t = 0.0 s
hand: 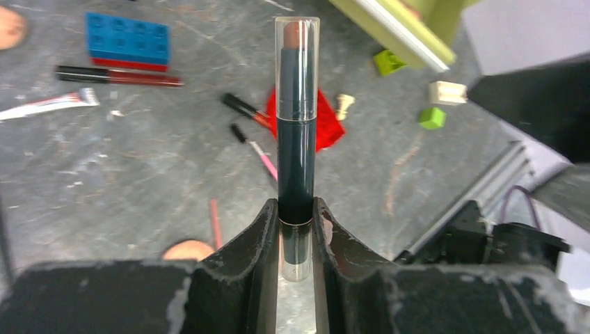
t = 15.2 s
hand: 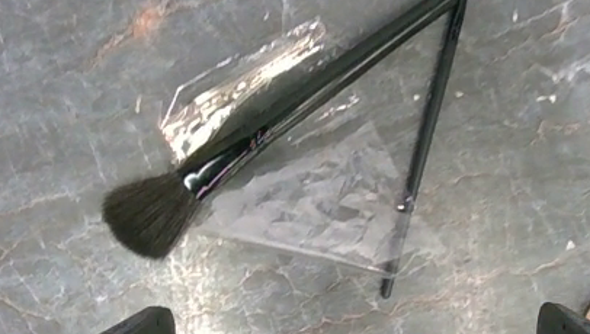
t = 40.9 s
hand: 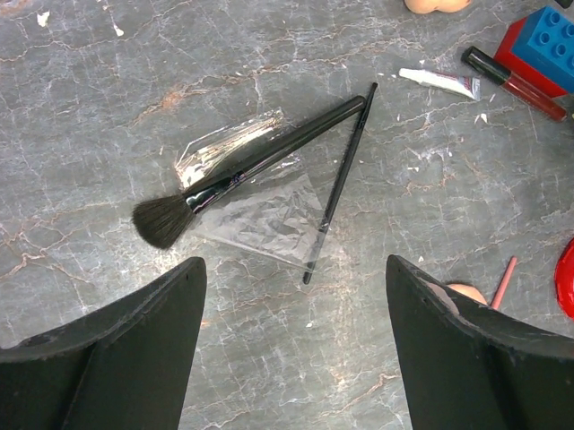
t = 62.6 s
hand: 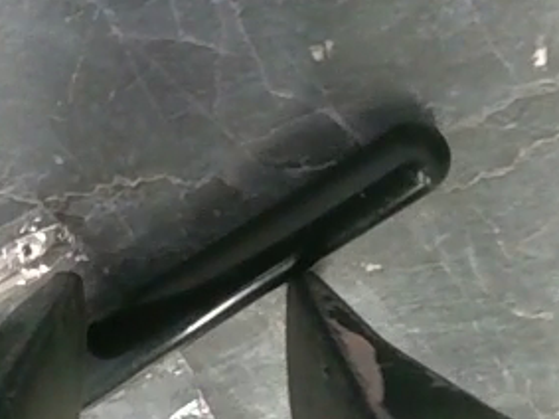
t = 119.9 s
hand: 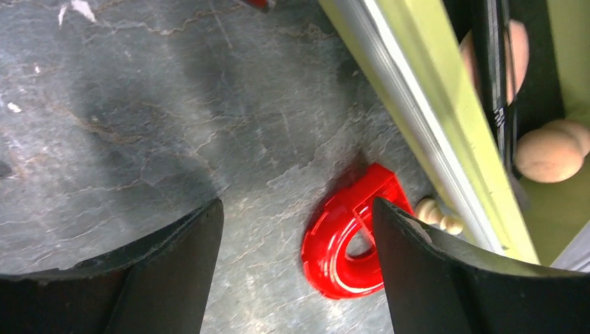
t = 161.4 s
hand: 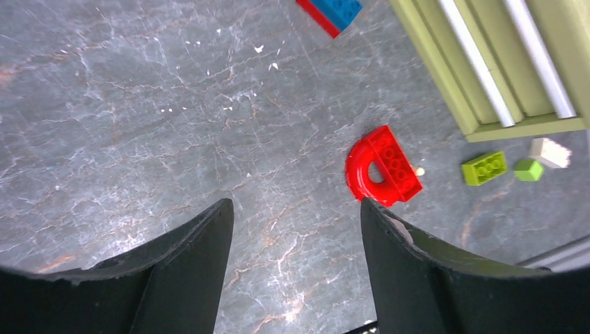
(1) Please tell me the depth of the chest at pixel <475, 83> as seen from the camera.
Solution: 389 mm
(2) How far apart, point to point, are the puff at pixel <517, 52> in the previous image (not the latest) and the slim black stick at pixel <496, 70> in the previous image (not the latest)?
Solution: 28 mm
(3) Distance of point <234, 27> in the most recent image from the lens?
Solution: 328 mm
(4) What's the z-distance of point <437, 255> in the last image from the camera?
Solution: 80 mm
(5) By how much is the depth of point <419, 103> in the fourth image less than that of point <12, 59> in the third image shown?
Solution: 136 mm
